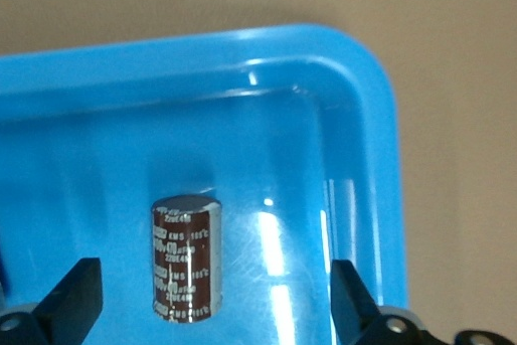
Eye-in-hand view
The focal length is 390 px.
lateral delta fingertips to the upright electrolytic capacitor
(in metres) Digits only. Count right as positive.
-0.011
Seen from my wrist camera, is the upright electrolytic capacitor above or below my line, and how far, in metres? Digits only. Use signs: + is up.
0.015
